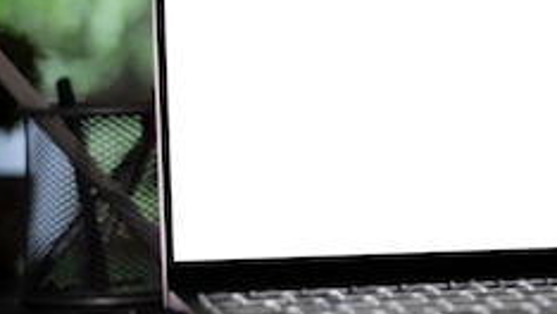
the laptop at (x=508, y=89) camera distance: 1.6 m.
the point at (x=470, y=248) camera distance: 1.5 m.
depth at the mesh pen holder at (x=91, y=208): 1.6 m.
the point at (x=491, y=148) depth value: 1.5 m.
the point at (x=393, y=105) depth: 1.5 m.
